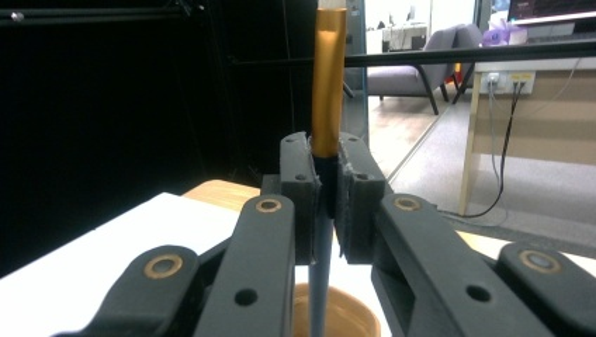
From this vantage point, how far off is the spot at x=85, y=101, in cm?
Its depth is about 99.5 centimeters.
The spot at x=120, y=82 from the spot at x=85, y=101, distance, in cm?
They're about 13.9 centimeters apart.
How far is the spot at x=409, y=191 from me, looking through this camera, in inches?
Around 68.8 inches.
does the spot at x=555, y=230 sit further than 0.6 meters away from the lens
yes
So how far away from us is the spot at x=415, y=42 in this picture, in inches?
Depth: 142.6 inches.
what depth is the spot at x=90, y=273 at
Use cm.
Its depth is about 36.0 centimeters.
